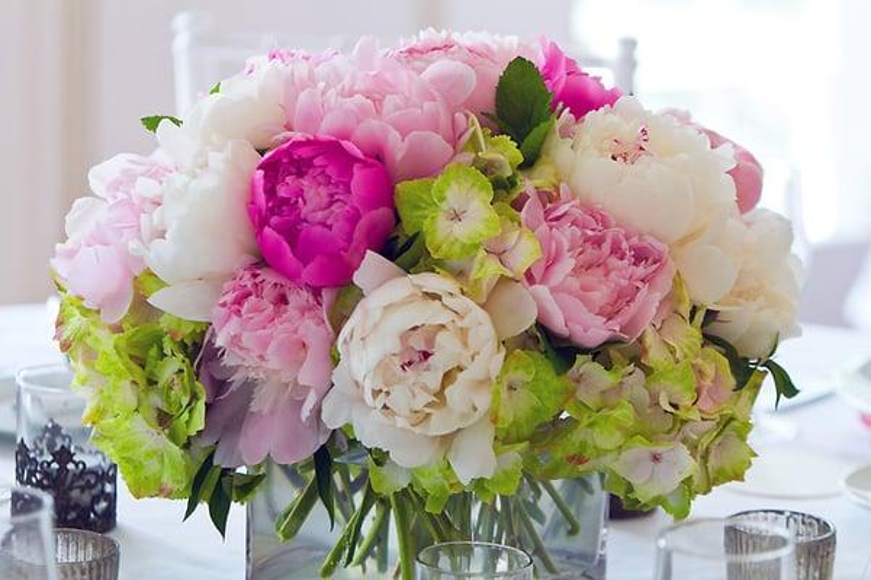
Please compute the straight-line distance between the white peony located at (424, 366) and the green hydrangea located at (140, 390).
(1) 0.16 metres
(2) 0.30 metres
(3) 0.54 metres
(1)
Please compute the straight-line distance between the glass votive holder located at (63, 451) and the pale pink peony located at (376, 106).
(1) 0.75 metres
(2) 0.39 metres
(2)
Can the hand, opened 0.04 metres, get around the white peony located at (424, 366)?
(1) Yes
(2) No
(2)
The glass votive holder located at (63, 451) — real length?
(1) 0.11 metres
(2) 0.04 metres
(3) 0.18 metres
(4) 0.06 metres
(1)
